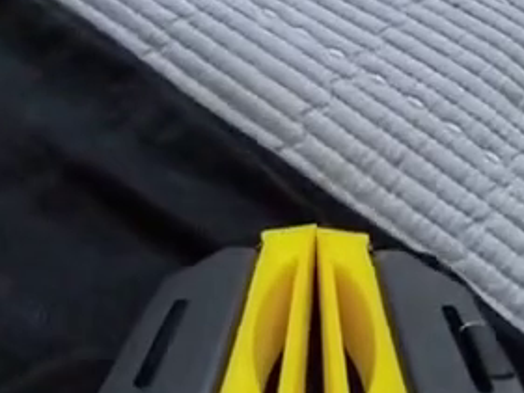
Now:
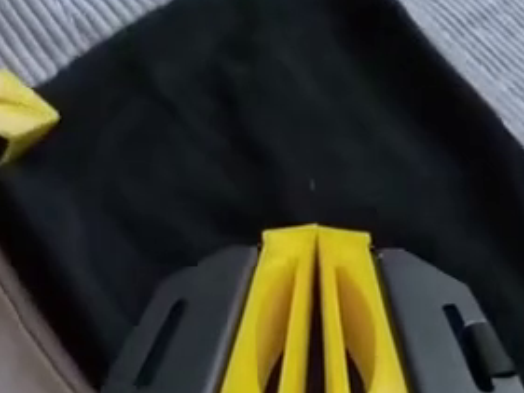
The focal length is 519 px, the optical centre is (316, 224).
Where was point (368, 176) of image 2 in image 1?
out of view
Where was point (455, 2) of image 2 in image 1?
out of view
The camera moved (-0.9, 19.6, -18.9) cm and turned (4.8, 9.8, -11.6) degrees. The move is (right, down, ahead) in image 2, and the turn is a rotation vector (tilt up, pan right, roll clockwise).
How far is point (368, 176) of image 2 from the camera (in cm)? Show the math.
Same point in image 1: out of view, so can't triangulate
Estimated depth ≈ 30.9 cm
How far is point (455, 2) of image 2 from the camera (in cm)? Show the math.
Same point in image 1: out of view, so can't triangulate
Estimated depth ≈ 41.0 cm
